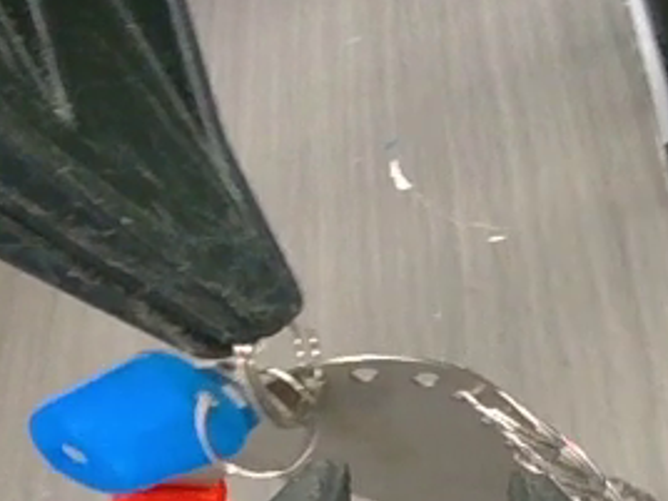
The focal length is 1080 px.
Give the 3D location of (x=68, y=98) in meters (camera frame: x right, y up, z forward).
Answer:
(-0.032, 0.018, 0.138)

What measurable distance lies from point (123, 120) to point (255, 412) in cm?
4.5

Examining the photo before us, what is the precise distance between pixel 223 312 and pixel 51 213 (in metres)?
0.024

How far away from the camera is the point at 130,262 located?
0.135 metres

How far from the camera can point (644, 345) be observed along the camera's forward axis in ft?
1.619

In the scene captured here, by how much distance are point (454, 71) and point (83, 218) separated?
22.35 inches

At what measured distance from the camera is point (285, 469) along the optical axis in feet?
0.549

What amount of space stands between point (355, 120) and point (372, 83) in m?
0.032

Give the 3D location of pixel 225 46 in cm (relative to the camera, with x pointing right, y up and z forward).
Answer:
(-7.6, 14.6, 81.4)

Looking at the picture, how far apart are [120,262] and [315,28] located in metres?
0.659

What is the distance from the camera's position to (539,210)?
57.5 centimetres

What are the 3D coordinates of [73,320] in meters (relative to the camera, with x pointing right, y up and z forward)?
(-0.163, -0.046, 0.701)

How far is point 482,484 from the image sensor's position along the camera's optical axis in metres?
0.173

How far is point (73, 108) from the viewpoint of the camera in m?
0.137

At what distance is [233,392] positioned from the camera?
0.515 ft

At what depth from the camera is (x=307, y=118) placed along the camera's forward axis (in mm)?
719

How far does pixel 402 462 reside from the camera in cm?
16.9

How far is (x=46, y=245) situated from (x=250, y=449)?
1.84 inches
